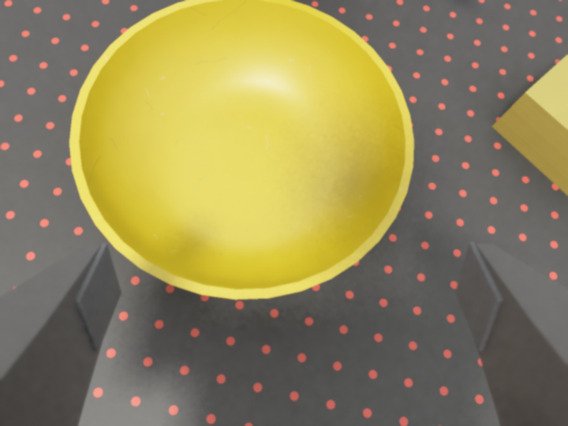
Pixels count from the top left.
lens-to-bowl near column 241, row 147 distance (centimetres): 19.6
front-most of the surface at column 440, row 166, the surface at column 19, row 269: surface at column 19, row 269
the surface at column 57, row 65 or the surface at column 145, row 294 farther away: surface at column 57, row 65
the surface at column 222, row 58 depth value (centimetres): 19.9
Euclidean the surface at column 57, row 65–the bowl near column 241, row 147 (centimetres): 9.0
